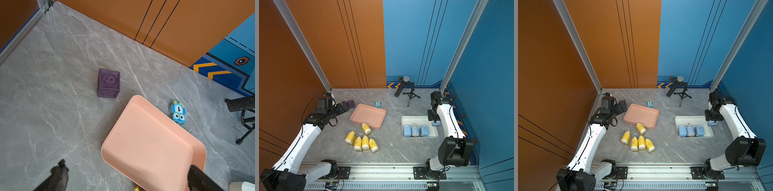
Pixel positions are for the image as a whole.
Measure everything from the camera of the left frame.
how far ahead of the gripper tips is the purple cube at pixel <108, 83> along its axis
24.3cm.
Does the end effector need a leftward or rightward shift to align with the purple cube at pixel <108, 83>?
Left.
